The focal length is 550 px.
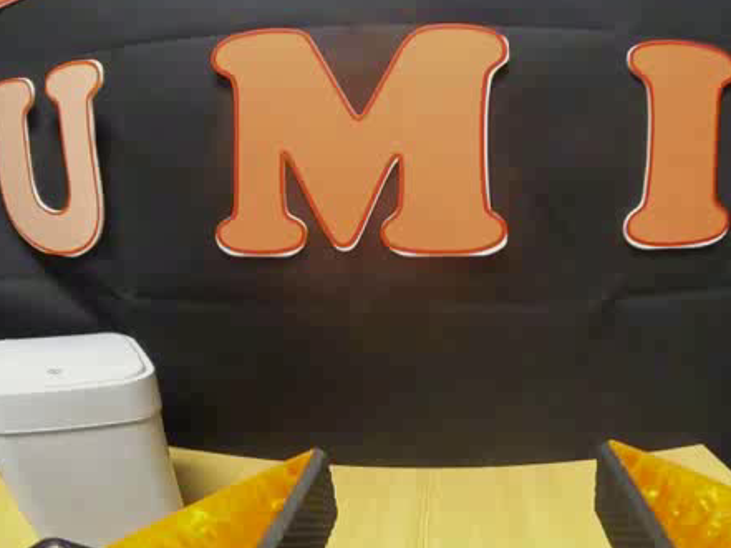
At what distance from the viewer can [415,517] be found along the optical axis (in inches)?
27.59

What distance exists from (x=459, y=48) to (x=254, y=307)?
19.67 inches

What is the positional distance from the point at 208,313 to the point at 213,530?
2.310 ft

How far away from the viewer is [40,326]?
0.82 metres

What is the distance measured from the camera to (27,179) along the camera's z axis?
75.8 centimetres

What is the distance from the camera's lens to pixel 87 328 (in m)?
0.82

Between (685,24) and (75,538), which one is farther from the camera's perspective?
(685,24)

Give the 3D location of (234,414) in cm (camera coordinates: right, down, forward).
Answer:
(-21.9, 26.2, 83.4)

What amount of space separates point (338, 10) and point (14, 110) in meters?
0.59

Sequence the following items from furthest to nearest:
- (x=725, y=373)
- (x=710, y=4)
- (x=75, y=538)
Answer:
(x=725, y=373), (x=710, y=4), (x=75, y=538)

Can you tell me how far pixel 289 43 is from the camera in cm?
64.6

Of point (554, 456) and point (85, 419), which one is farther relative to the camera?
point (554, 456)

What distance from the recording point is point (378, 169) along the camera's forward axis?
68.5 cm

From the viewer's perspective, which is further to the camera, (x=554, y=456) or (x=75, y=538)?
(x=554, y=456)

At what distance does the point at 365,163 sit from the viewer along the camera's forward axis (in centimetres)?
68.4

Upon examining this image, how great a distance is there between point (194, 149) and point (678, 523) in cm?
73.9

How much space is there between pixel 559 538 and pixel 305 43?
83.0cm

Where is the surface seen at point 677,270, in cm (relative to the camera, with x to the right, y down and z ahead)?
(46.2, 0.3, 70.2)

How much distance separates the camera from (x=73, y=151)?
0.71 m

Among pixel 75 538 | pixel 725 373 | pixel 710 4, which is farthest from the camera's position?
pixel 725 373

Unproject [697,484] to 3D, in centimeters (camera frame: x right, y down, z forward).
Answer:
(7.9, 6.3, 10.5)

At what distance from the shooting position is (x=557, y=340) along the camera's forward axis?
0.74m

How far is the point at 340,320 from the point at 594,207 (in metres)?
0.40
